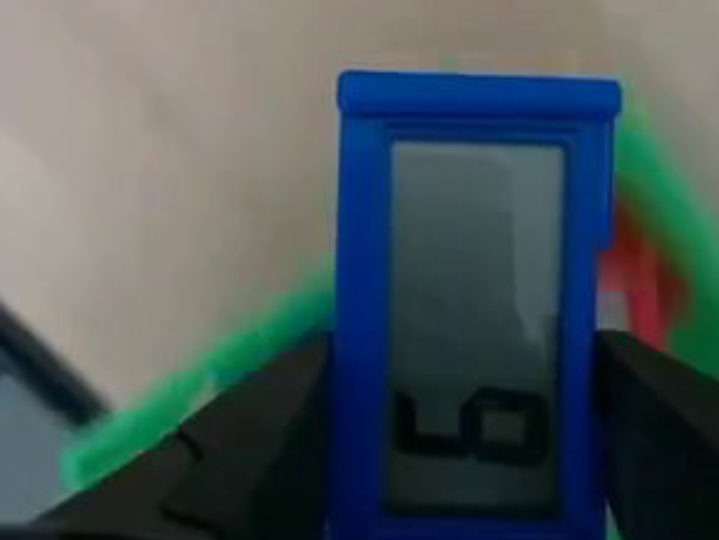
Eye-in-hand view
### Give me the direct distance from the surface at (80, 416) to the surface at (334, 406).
approx. 19.3 centimetres

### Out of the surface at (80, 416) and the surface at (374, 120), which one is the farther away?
the surface at (80, 416)

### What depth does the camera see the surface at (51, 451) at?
approx. 27.7 centimetres

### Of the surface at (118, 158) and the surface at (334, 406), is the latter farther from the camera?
nope

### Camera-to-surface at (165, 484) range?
approx. 6.6 centimetres

